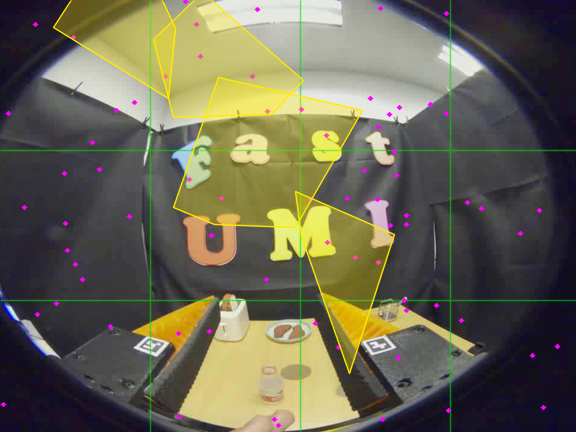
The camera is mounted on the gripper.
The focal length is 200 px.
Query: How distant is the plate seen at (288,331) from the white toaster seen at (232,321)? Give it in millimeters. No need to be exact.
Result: 251
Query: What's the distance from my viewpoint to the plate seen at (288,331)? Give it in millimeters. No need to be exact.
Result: 702
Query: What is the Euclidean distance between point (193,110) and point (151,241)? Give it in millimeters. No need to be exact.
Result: 1268
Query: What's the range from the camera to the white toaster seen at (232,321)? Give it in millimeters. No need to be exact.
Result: 632
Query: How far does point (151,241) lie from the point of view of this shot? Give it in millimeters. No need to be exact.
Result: 926
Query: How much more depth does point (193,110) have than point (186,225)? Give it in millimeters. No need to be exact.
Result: 296
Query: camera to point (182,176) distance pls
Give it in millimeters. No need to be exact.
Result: 1063
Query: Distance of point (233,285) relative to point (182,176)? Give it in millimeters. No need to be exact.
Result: 801
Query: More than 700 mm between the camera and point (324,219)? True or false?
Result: true
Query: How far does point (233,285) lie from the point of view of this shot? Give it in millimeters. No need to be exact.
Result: 945
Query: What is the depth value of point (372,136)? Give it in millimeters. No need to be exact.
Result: 1246
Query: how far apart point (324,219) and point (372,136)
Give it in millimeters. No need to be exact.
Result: 836
